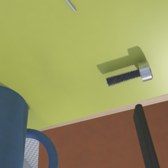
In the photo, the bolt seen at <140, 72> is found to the right of the gripper.
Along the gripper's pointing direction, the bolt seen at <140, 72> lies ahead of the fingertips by 108 millimeters.
